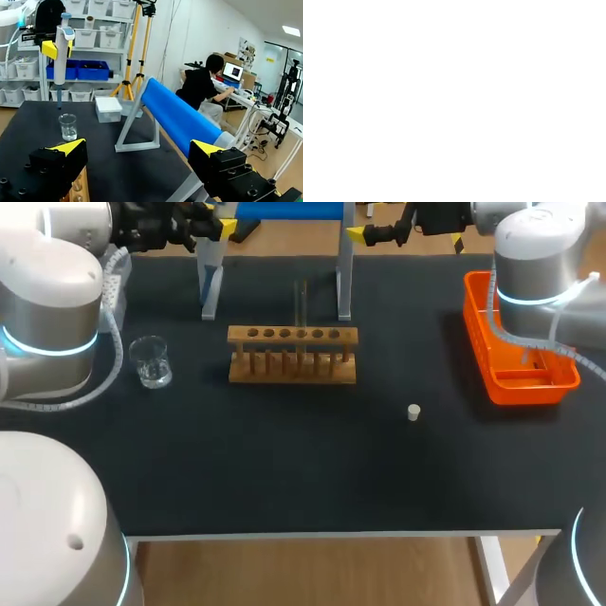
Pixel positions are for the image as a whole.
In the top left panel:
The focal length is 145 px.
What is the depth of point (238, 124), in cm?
233.2
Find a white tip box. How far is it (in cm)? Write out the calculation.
Pixel: (109, 109)
Opposite edges: (96, 109), (122, 109)
Apparent size = 122 - 96 = 26 px
Real size ≈ 11.6 cm
Distance from the camera = focal length · real size / apparent size = 145 · 11.6 / 26 = 64.7 cm
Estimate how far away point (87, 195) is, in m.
0.24
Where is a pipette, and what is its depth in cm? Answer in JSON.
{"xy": [61, 54], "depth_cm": 22.5}
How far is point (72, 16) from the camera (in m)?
1.47
